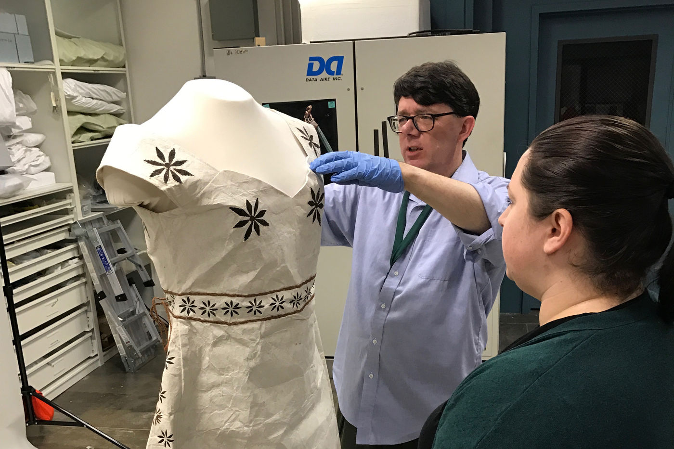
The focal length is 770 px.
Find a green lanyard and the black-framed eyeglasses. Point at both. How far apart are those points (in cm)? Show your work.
Green lanyard: pixel (401, 228), depth ~ 168.4 cm
Black-framed eyeglasses: pixel (416, 120), depth ~ 169.6 cm
Difference in the image plane ~ 24.0 cm
Depth difference = 169.6 - 168.4 = 1.2 cm
Distance = sqrt(difference in the image plane**2 + depth difference**2) = sqrt(24.0**2 + 1.2**2) = 24.0 cm
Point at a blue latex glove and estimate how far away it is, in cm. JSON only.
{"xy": [360, 170], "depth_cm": 152.0}
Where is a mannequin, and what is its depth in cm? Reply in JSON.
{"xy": [231, 268], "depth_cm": 131.4}
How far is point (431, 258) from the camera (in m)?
1.644
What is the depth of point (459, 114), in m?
1.695
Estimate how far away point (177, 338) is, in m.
1.338
